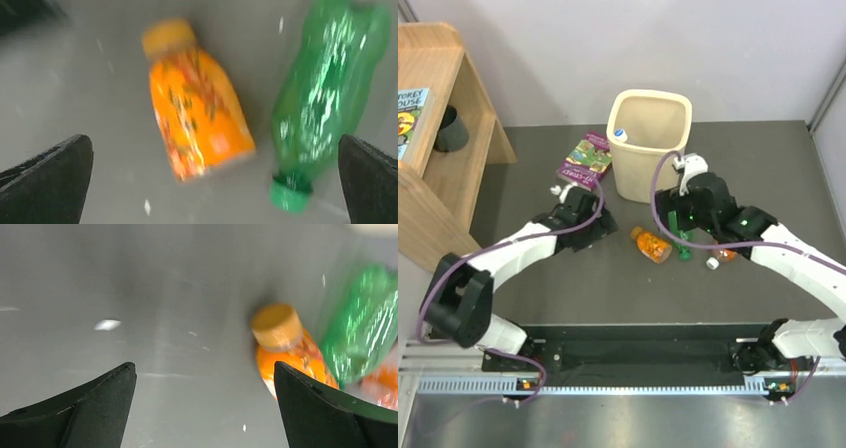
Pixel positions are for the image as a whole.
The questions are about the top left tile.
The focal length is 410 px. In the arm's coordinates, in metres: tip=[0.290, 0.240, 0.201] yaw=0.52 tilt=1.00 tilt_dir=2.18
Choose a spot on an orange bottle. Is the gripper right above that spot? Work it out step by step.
Orange bottle: at (199, 107)
Spot straight below the gripper: (242, 141)
Error right in the picture ≈ -0.029 m
Error up in the picture ≈ 0.022 m
Picture right, in the arm's axes = (cos(yaw), sin(yaw)) = (cos(0.52), sin(0.52)) = (0.868, 0.497)
Picture up, in the arm's axes = (-sin(yaw), cos(yaw)) = (-0.497, 0.868)
Move = error right × picture right + error up × picture up = -0.029 × (0.868, 0.497) + 0.022 × (-0.497, 0.868) = (-0.036, 0.005) m
Goal = tip + move = (0.290, 0.240) + (-0.036, 0.005) = (0.254, 0.245) m
Distance to move = √((-0.036)² + 0.005²) = 0.036 m
Lined up (within 0.02 m)? 0.036 ≥ 0.02, so no
